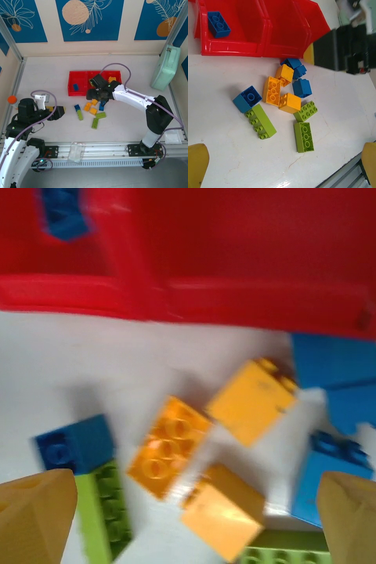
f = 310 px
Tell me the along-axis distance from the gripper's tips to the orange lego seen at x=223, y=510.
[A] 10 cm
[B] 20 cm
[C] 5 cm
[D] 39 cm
[C] 5 cm
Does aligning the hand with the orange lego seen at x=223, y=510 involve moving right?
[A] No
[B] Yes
[B] Yes
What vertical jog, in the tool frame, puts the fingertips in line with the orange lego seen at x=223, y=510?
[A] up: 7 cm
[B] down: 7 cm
[B] down: 7 cm
